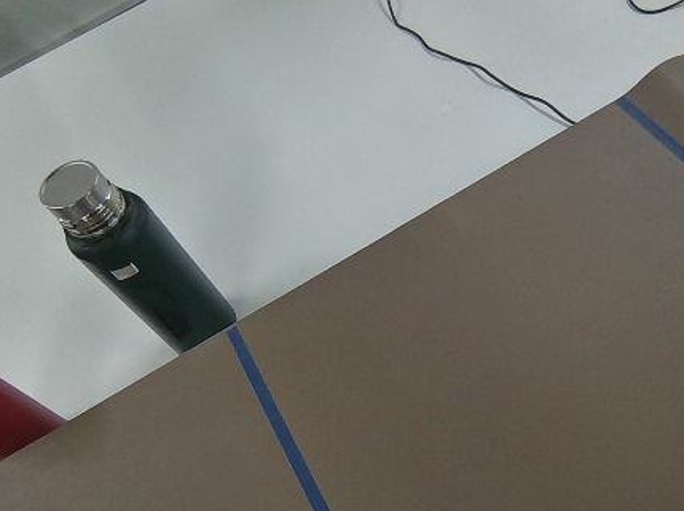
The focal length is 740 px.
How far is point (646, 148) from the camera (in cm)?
63.8
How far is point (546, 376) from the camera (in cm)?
55.0
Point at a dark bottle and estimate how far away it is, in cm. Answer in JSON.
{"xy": [117, 236], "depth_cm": 57.3}
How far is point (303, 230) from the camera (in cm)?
80.4
